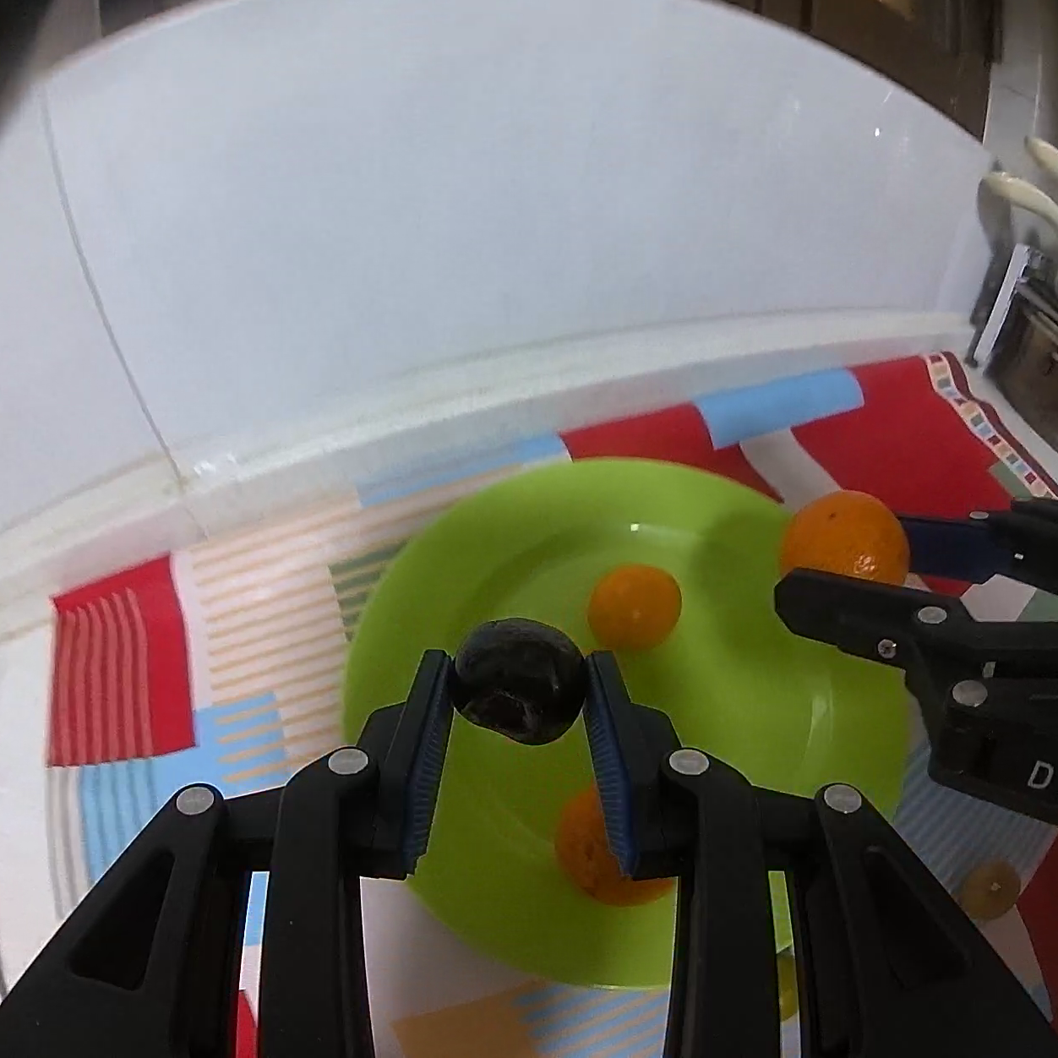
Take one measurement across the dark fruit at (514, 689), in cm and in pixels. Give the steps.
Real size ≈ 2.5 cm
Opposite edges: (497, 731), (543, 623)
Apparent size = √((543 - 497)² + (731 - 623)²) = 117 px
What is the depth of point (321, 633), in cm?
20.4
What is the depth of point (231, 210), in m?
0.14
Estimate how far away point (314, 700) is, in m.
0.19
